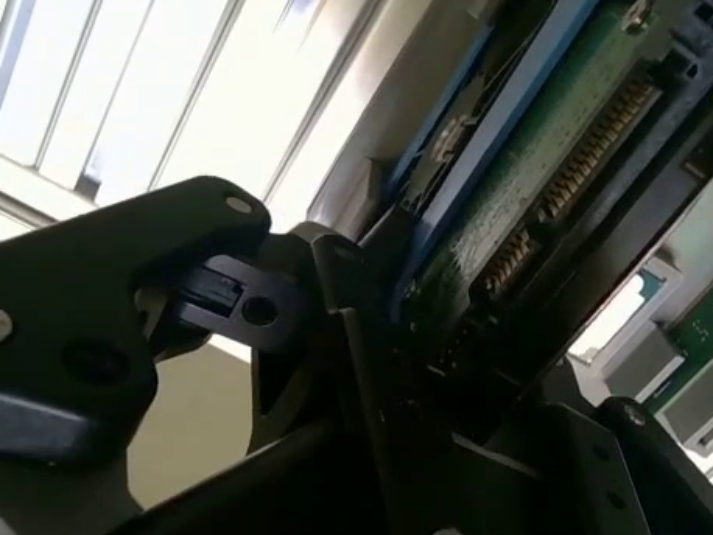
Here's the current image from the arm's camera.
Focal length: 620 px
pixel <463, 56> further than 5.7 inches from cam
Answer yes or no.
yes
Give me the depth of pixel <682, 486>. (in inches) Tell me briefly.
From where the picture was taken, pixel <682, 486> is about 3.8 inches away.
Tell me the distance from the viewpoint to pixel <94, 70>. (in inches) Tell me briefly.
Seen from the camera, pixel <94, 70> lies at a depth of 9.2 inches.
